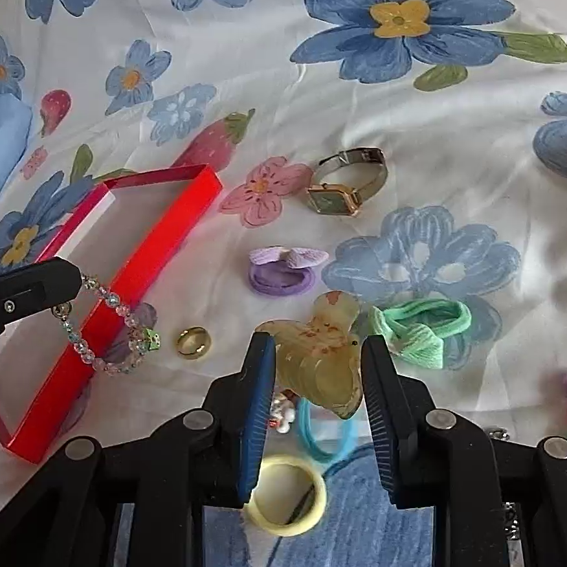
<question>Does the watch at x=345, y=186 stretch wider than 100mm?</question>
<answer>No.</answer>
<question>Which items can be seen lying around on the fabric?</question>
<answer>Watch, ring, hair ties, hair clip, open box</answer>
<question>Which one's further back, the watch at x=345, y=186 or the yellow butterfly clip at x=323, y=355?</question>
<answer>The watch.</answer>
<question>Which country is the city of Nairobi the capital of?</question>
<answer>Kenya</answer>
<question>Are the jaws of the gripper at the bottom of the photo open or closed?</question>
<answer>Open</answer>
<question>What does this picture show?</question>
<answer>A robot gripper is held over a floral cloth scattered with hair accessories and jewellery, while another dark arm at the left holds a beaded bracelet by a red-edged box.</answer>
